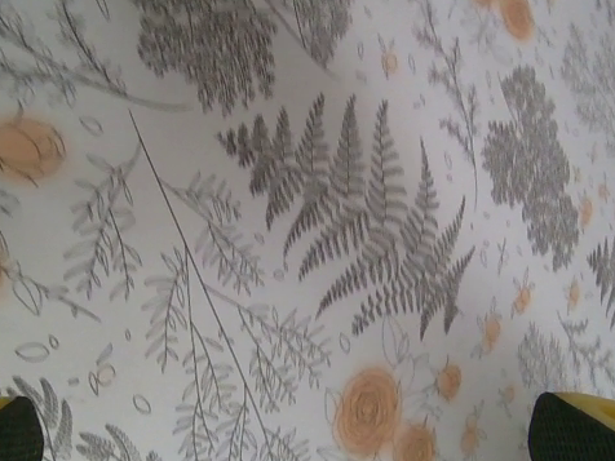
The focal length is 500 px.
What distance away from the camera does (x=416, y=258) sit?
0.247 m

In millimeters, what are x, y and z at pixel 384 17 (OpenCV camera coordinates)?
(35, -98, 234)

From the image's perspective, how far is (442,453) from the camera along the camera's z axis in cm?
26.0

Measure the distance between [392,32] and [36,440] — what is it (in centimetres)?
21.6

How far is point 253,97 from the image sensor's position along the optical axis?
0.624 feet

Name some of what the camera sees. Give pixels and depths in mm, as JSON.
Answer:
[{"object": "flowered tablecloth", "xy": [244, 182], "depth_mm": 188}]

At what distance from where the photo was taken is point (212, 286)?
0.588 ft

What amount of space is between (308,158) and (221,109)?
4.3cm

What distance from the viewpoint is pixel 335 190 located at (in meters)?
0.215

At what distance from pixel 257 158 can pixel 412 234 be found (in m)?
0.093

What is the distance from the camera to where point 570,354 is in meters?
0.342

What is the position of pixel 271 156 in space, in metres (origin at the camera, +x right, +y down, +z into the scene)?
(-0.014, -0.029, 0.195)

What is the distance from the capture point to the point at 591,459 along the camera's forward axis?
0.079 m

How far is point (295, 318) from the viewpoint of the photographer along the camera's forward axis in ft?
0.663

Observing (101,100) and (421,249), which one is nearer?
(101,100)

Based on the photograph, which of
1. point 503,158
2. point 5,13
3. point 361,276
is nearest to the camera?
point 5,13

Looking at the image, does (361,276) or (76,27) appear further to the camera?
(361,276)

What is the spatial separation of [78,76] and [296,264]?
10.4cm
